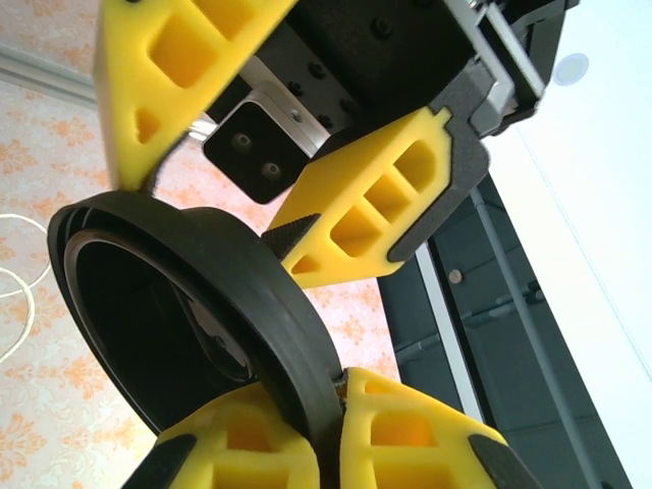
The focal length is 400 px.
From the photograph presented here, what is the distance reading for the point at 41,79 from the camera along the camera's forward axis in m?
0.589

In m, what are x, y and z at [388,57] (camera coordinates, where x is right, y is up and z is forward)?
(0.016, 0.052, 0.111)

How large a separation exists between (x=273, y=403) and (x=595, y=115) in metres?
1.579

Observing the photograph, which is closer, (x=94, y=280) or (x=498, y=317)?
(x=94, y=280)

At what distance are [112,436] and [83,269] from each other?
46.5 centimetres

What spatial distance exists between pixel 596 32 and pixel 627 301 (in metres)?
0.875

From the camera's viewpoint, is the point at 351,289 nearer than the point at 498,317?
Yes

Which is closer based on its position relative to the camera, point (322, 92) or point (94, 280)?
point (94, 280)

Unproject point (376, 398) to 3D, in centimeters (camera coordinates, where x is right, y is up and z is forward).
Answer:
(0.9, -3.0, 7.4)

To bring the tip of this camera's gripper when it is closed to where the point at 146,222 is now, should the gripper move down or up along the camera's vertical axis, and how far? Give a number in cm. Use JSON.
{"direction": "up", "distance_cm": 3.8}

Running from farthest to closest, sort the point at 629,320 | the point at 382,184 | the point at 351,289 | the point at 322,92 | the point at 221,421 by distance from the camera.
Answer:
1. the point at 629,320
2. the point at 351,289
3. the point at 322,92
4. the point at 382,184
5. the point at 221,421

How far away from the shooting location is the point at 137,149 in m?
0.074

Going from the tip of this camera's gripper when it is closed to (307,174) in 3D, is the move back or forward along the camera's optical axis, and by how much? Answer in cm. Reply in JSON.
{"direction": "forward", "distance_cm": 3.3}

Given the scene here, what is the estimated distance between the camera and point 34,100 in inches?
23.14

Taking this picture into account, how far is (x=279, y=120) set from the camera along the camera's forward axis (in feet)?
0.548

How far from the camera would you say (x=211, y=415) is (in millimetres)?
69

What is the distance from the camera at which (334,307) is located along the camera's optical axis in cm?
76.0

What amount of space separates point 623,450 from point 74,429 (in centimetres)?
166.3

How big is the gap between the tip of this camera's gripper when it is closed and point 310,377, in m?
0.033

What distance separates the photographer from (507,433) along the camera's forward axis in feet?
6.996

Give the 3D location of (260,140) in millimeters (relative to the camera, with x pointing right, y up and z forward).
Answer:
(-30, 44, 174)

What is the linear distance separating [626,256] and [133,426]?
146.5 centimetres

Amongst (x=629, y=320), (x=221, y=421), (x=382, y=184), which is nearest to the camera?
(x=221, y=421)

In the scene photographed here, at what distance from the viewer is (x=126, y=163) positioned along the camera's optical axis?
75 millimetres

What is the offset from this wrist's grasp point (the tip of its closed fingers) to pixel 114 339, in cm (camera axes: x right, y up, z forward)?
(-6.0, 0.8, 1.6)

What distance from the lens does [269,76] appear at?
0.517 ft

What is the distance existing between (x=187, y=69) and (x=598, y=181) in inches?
61.51
